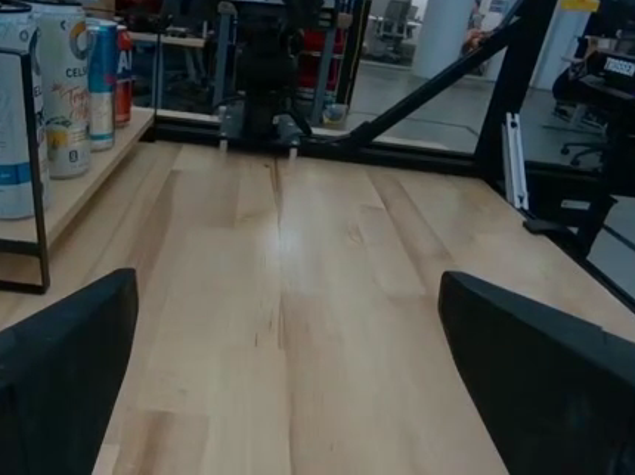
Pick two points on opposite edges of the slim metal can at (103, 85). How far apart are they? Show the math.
Actual size ~ 13.5 cm
Edges: (101, 19), (105, 147)
Size in pixels = sqrt((105 - 101)**2 + (147 - 19)**2) = 128 px
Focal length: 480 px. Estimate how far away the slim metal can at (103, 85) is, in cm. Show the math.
Distance = focal length * actual size / size in pixels = 480 * 13.5 / 128 = 50.6 cm
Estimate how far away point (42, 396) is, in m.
0.06
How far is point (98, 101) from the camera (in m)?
0.51
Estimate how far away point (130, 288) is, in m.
0.10
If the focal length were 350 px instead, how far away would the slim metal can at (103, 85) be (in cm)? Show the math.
Distance = focal length * actual size / size in pixels = 350 * 13.5 / 128 = 36.9 cm
